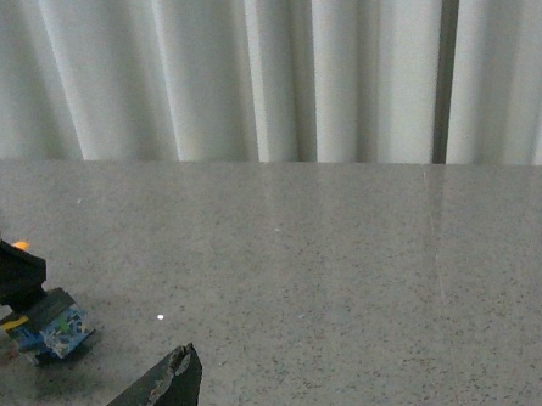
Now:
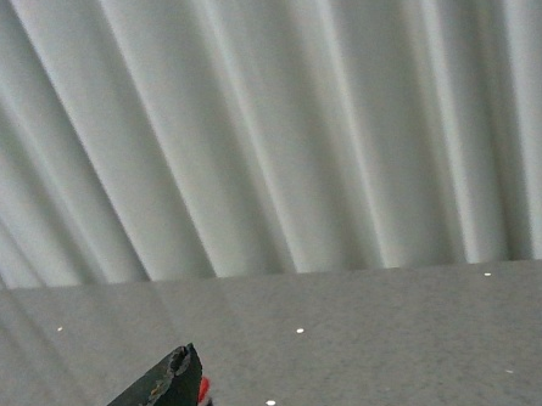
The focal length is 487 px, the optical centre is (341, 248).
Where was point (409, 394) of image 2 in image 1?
[184, 243]
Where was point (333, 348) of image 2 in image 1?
[112, 212]
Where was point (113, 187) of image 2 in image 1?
out of view
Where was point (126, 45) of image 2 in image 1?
out of view
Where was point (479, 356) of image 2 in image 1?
[253, 219]
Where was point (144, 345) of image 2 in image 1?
out of view
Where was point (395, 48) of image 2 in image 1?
out of view
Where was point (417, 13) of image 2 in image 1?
out of view
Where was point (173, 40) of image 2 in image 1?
out of view
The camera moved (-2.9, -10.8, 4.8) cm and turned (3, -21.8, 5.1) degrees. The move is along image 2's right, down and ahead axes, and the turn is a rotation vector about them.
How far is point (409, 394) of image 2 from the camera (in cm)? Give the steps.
In image 1: (184, 243)
Lens distortion: small
Corrected for the turn = (184, 243) rotated by (-3, 21.8, -5.1) degrees = (375, 274)
Parallax in y = 274 − 394 = -120 px
Pixels from centre = 274 − 248 = 26 px
Depth = (focal length × move down − pixels from centre × move ahead) ÷ parallax = (487 × (-10.8) − 26 × 4.8) ÷ (-120) = (-5259.6 − 124.8) ÷ (-120) = -5384.4 ÷ (-120) = 44.9 cm
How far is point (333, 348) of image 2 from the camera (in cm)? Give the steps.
In image 1: (112, 212)
Lens distortion: small
Corrected for the turn = (112, 212) rotated by (-3, 21.8, -5.1) degrees = (311, 251)
Parallax in y = 251 − 348 = -97 px
Pixels from centre = 251 − 248 = 3 px
Depth = (focal length × move down − pixels from centre × move ahead) ÷ parallax = (487 × (-10.8) − 3 × 4.8) ÷ (-97) = (-5259.6 − 14.4) ÷ (-97) = -5274 ÷ (-97) = 54.4 cm
